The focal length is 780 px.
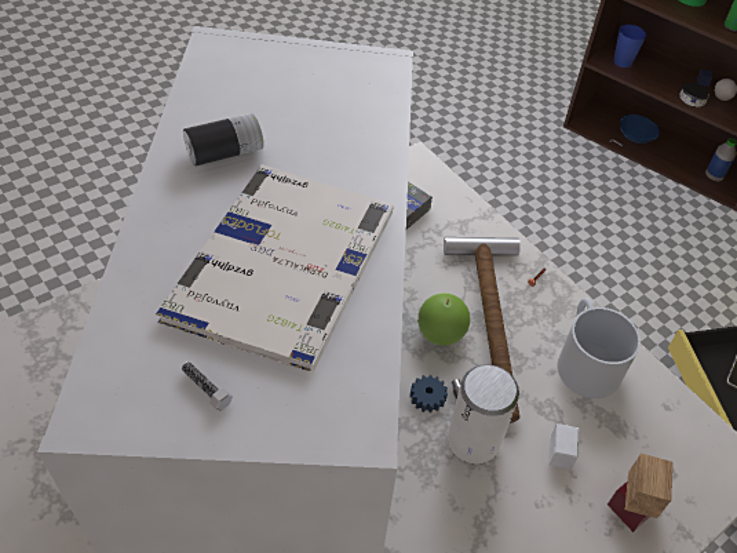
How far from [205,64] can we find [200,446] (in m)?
0.43

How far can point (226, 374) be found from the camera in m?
0.57

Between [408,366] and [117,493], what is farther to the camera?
[408,366]

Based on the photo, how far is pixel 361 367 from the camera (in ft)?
1.90

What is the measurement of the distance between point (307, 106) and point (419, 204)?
412mm

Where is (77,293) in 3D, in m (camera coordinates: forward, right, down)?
(1.059, -0.371, 0.022)

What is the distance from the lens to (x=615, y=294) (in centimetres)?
215.1

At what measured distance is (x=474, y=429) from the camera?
85.7 cm

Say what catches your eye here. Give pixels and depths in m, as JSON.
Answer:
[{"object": "can", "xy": [482, 413], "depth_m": 0.828}, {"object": "bolt", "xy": [215, 393], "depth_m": 0.546}, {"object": "hammer", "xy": [489, 290], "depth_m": 1.061}, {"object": "block", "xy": [649, 486], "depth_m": 0.810}]

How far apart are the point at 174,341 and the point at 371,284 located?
15.4cm

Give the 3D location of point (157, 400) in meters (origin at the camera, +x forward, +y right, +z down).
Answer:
(0.555, -0.143, 0.085)

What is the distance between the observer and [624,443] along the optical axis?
943 mm

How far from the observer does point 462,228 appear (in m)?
1.17

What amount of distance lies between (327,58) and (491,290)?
0.40 metres

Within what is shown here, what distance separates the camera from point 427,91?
2.71 m

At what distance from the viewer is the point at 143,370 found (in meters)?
0.57
